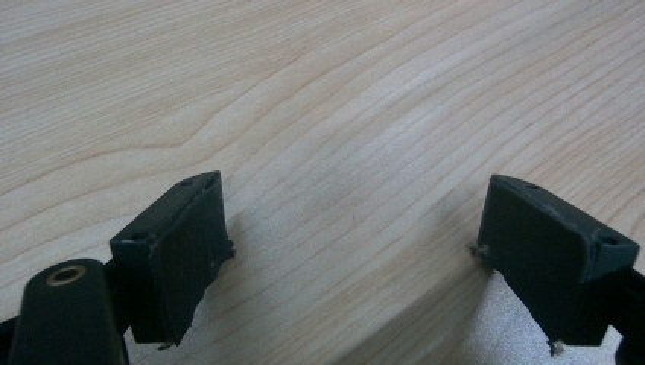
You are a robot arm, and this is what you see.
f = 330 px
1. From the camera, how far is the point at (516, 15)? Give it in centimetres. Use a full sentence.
The point at (516, 15) sits 17.8 centimetres from the camera.
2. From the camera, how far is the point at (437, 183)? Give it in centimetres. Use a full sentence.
The point at (437, 183) sits 13.9 centimetres from the camera.
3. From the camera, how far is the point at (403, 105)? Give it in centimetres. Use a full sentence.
The point at (403, 105) sits 15.3 centimetres from the camera.
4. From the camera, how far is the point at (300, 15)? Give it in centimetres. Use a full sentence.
The point at (300, 15) sits 17.3 centimetres from the camera.
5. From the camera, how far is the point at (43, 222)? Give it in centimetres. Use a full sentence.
The point at (43, 222) sits 12.7 centimetres from the camera.
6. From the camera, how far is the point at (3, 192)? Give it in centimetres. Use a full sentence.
The point at (3, 192) sits 13.1 centimetres from the camera.
